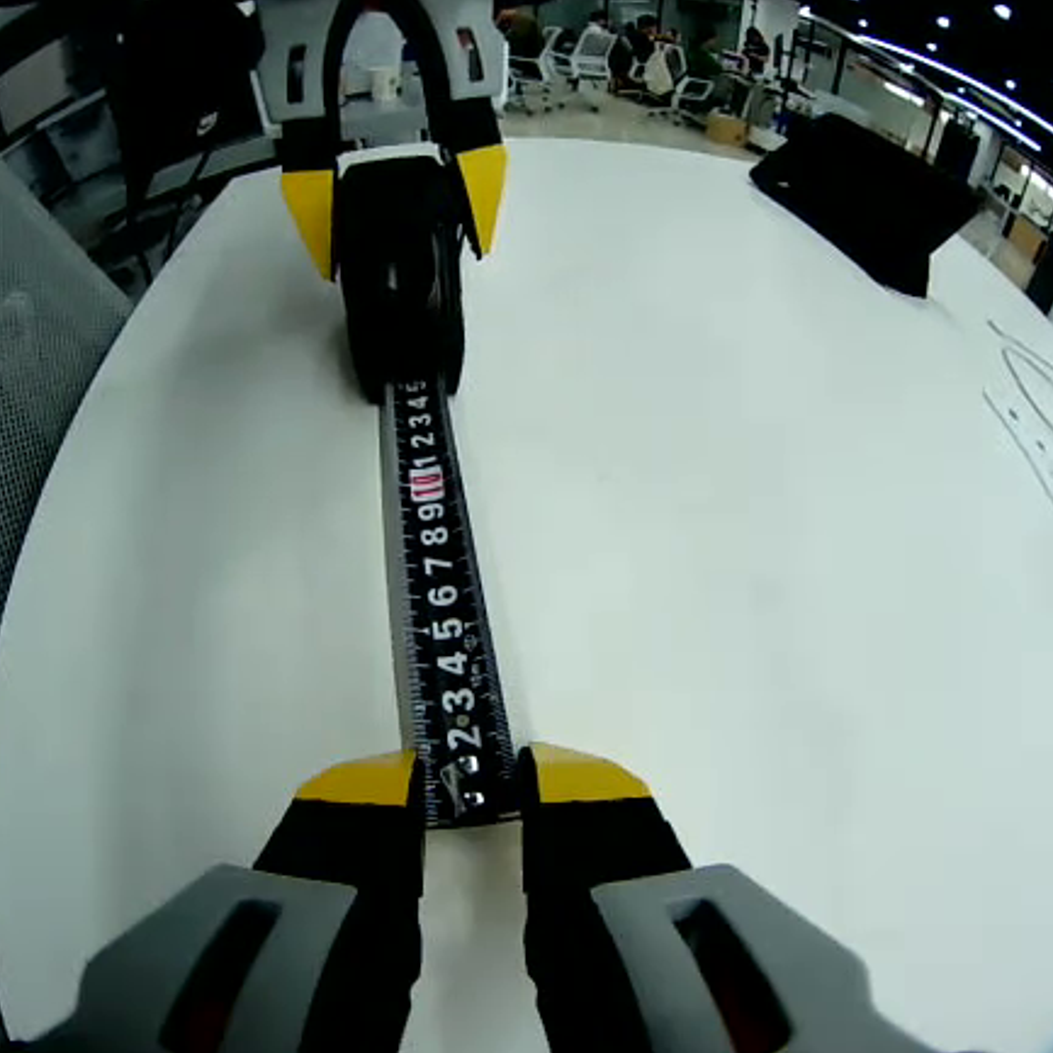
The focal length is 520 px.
the tape measure @ (446, 660) est. width: 2.6 centimetres
